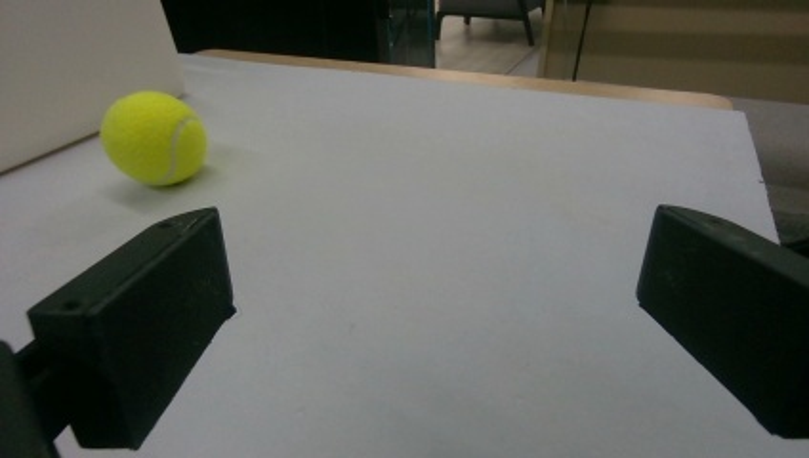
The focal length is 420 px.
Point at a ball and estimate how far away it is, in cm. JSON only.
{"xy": [153, 128], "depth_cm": 27.5}
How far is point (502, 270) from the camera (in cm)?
21.3
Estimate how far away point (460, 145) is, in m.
0.329
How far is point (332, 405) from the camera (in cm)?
16.2
